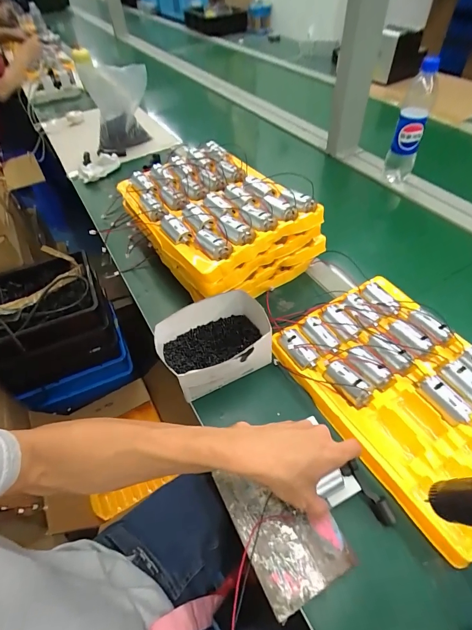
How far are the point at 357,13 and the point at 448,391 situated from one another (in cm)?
78.0

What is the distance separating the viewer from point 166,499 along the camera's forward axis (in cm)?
57.9

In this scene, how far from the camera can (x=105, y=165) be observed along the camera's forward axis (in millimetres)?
872

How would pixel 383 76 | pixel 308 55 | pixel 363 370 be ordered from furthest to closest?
pixel 308 55, pixel 383 76, pixel 363 370

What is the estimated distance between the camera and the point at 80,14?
180.0 cm

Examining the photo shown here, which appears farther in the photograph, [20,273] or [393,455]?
[20,273]

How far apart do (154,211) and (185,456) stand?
39.4 cm

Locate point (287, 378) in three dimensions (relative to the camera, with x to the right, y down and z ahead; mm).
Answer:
(76, 92, 480)

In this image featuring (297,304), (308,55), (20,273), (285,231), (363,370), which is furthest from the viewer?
(308,55)

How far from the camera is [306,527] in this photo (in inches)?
13.89

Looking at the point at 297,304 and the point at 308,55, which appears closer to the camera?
the point at 297,304

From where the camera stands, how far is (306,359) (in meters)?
0.459

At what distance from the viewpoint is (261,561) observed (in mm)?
338

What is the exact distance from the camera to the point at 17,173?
47.02 inches

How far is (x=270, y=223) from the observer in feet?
1.604

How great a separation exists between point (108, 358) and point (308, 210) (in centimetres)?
75.6

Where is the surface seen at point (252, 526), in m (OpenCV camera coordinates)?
(0.018, 0.230, 0.358)

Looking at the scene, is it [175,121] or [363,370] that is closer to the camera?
[363,370]

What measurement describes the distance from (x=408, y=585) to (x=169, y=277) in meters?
0.551

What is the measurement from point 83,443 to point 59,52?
183.1 cm

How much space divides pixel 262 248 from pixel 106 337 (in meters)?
0.636

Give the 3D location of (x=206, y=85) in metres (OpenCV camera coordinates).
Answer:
(-0.105, -0.821, 1.178)

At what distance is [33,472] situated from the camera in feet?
1.032
